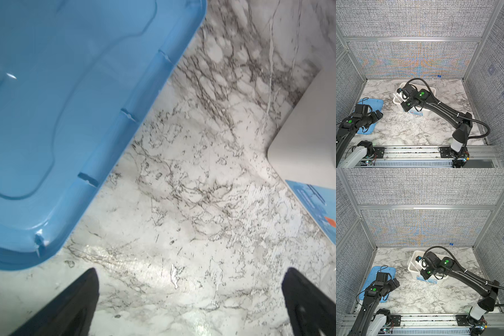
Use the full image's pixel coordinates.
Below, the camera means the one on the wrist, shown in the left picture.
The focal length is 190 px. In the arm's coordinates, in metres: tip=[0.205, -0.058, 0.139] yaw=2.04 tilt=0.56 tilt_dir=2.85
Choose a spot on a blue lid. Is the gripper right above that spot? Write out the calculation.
Blue lid: pixel (29, 116)
Going straight down, the gripper lands at: (140, 211)
Error right in the picture: about -0.097 m
Error up in the picture: about 0.092 m
Picture right, in the arm's axes = (cos(yaw), sin(yaw)) = (cos(2.04), sin(2.04)) = (-0.452, 0.892)
Picture up, in the arm's axes = (-sin(yaw), cos(yaw)) = (-0.892, -0.452)
Move = error right * picture right + error up * picture up = -0.097 * (-0.452, 0.892) + 0.092 * (-0.892, -0.452) = (-0.038, -0.128) m
Target = tip + move = (0.205, -0.058) + (-0.038, -0.128) = (0.167, -0.186) m
Length of the move = sqrt((-0.038)^2 + (-0.128)^2) = 0.134 m
Lined up (within 0.02 m)? 0.134 >= 0.02, so no
